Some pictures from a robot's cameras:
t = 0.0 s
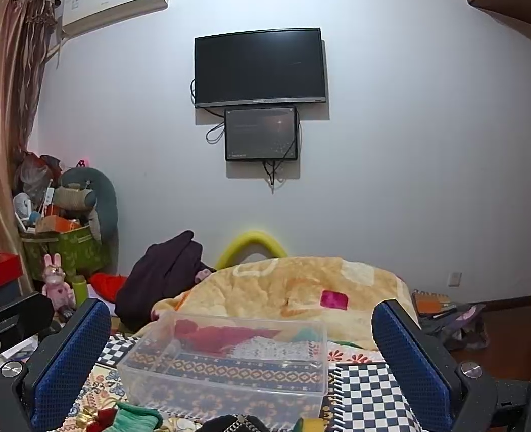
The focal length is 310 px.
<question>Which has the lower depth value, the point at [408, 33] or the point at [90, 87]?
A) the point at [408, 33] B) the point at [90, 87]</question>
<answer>A</answer>
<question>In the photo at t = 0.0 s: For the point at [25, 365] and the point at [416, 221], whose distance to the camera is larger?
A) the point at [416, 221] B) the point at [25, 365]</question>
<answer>A</answer>
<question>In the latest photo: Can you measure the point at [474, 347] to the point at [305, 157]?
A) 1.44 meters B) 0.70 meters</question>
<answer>A</answer>
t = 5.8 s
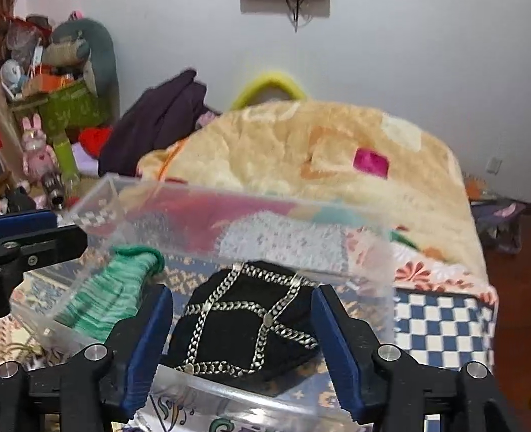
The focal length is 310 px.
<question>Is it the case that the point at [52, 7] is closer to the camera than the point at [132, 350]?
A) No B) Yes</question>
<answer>A</answer>
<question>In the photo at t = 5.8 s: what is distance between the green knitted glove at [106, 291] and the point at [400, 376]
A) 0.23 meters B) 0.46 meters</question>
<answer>A</answer>
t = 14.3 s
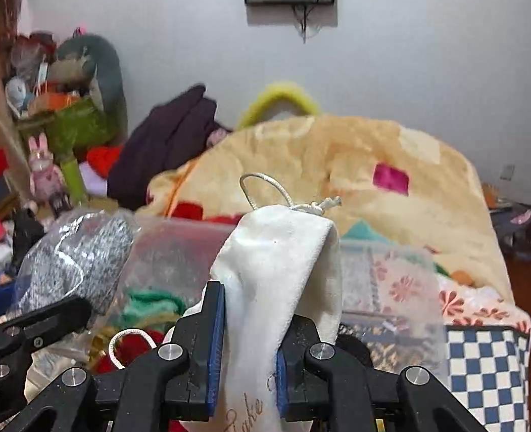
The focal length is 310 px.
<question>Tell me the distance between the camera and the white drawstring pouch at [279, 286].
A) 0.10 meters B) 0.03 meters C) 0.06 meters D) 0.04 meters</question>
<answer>A</answer>
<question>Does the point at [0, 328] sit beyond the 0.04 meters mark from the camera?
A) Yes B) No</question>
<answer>A</answer>
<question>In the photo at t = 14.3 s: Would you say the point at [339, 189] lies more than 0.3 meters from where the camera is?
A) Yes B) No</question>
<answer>A</answer>
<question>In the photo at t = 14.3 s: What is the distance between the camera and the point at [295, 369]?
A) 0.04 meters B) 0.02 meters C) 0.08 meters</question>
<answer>C</answer>
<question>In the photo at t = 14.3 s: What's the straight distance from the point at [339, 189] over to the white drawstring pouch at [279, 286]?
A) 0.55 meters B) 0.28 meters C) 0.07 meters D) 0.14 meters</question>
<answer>A</answer>
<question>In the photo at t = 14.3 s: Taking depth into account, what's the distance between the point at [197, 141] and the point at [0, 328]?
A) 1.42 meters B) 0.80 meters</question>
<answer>B</answer>
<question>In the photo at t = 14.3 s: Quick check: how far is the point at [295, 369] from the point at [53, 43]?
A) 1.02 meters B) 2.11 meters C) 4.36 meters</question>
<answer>B</answer>
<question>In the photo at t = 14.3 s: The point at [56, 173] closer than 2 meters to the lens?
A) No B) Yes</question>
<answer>B</answer>
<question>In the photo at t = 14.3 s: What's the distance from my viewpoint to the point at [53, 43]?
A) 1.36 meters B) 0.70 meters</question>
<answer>A</answer>
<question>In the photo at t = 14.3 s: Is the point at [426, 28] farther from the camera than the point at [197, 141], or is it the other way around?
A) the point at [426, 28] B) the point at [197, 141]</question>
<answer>A</answer>
